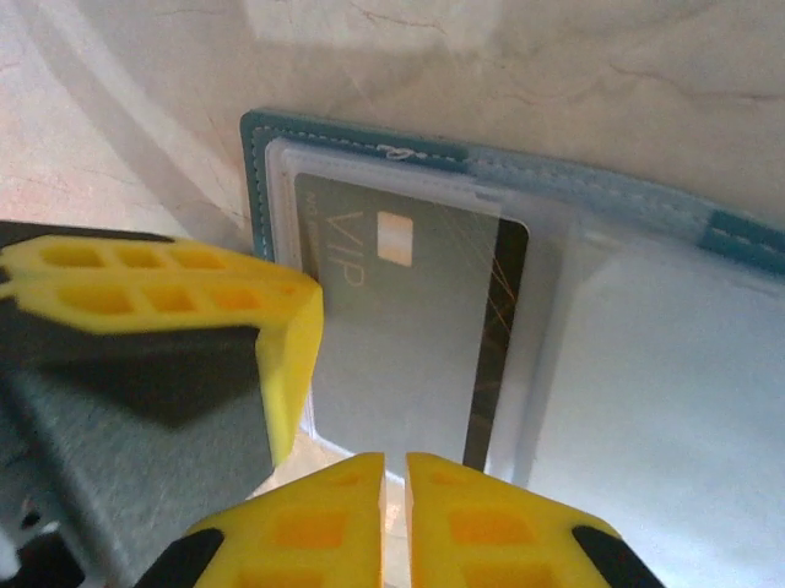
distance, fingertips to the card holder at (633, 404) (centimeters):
4.8
